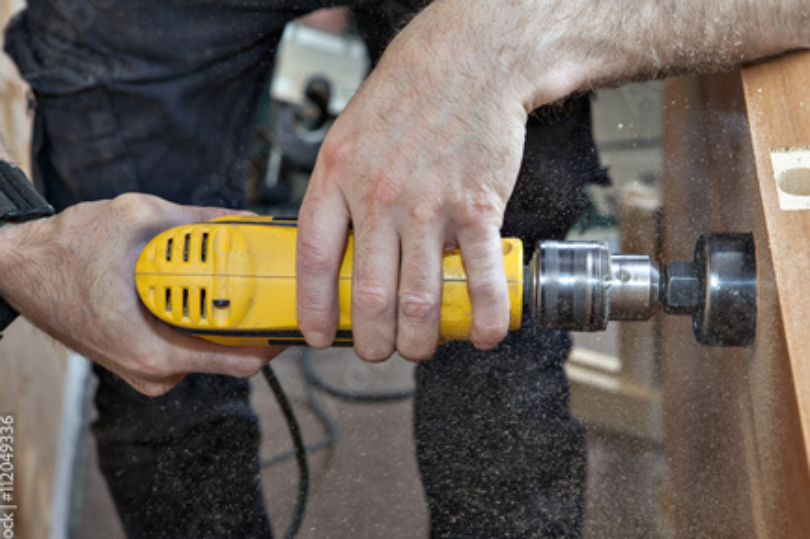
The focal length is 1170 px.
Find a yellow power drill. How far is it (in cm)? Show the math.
Pixel: (549, 284)
Endpoints: (135, 273), (751, 290)
Apparent size = sqrt((751 - 135)**2 + (290 - 273)**2) = 616 px
Actual size ~ 32.4 cm
Distance from the camera = focal length * actual size / apparent size = 1170 * 32.4 / 616 = 61.5 cm
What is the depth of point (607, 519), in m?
0.608
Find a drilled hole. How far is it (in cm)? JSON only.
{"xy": [805, 181], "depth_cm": 55.9}
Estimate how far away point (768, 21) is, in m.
0.601
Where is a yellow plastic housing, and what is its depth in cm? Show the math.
Pixel: (262, 284)
Endpoints: (135, 276), (519, 295)
Apparent size = sqrt((519 - 135)**2 + (295 - 276)**2) = 384 px
Actual size ~ 20.6 cm
Distance from the camera = focal length * actual size / apparent size = 1170 * 20.6 / 384 = 62.8 cm
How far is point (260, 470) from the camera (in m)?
0.676
